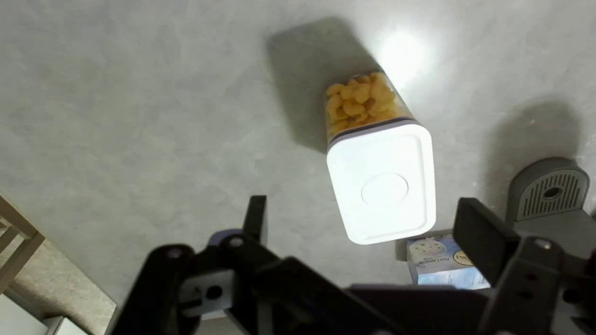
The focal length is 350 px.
Okay, how far behind point (219, 298) does point (295, 67) sit? No need to be exact. Spell it out.
thirty-five centimetres
How far does the camera sit from the white button at pixel (385, 189)? No need to be exact. Spell it out.
thirty-eight centimetres
does point (266, 133) sit further than 100 centimetres away from the lens
Reply YES or NO.
NO
distance camera point (152, 176)
No need to be exact. Spell it out.
fifty-seven centimetres
Depth estimate for point (420, 82), please. No need to be exact. Spell it out.
forty-eight centimetres
